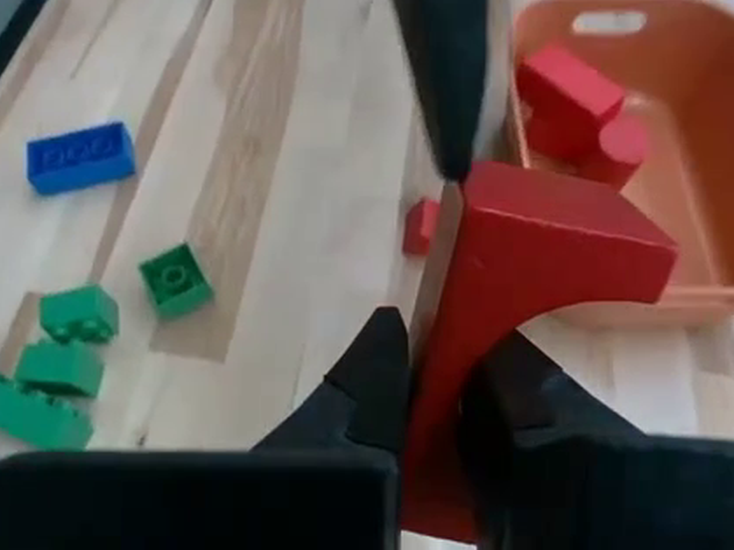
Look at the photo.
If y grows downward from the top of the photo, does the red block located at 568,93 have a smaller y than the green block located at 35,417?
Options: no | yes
yes
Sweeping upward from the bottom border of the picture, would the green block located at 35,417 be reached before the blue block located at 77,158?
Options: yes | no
yes
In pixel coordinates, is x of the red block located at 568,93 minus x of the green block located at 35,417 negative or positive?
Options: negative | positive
positive
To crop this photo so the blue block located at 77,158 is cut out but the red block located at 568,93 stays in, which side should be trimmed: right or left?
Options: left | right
left
